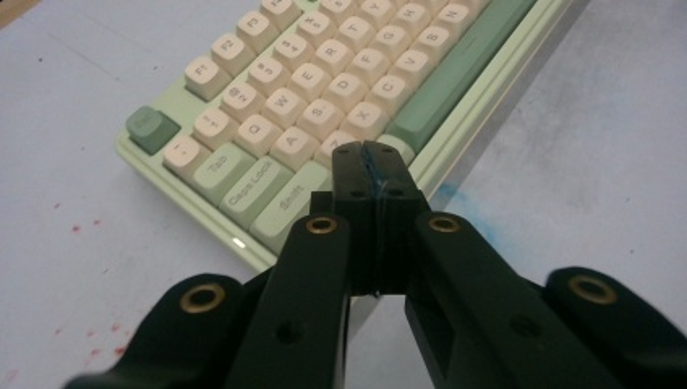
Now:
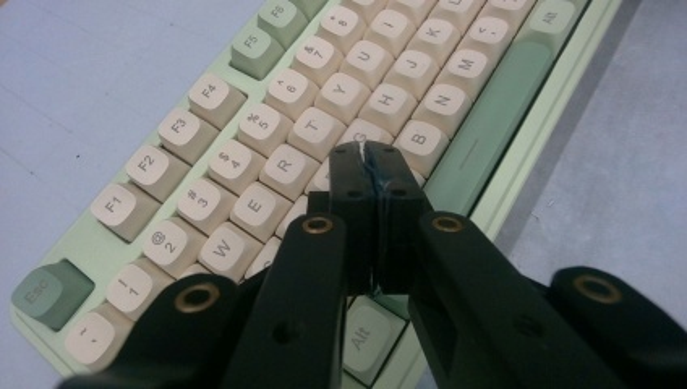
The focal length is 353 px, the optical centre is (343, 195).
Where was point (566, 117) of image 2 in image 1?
[547, 45]
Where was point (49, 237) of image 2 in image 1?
hidden
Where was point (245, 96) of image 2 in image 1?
[301, 12]
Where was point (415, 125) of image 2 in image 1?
[430, 28]
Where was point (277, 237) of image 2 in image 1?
[323, 98]
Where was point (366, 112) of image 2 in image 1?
[395, 21]
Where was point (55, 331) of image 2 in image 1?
[151, 155]
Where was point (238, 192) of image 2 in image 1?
[295, 68]
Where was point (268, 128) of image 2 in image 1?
[320, 27]
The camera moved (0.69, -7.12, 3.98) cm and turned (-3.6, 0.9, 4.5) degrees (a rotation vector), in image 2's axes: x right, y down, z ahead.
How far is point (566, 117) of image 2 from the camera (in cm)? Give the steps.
Match in image 1: (547, 45)
Lens distortion: small
Corrected for the turn = (547, 45) rotated by (3.6, -0.9, -4.5) degrees = (532, 4)
Parallax in y = 4 - 117 = -113 px
Pixels from centre = 4 - 195 = -191 px
Depth = (focal length * move down - pixels from centre * move ahead) / parallax = (353 * (-7.12) - (-191) * 3.98) / (-113) = (-2513.36 - (-760.18)) / (-113) = -1753.18 / (-113) = 15.5 cm
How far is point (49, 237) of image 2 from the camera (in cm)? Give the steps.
Match in image 1: hidden, so can't triangulate
Depth ≈ 17.8 cm
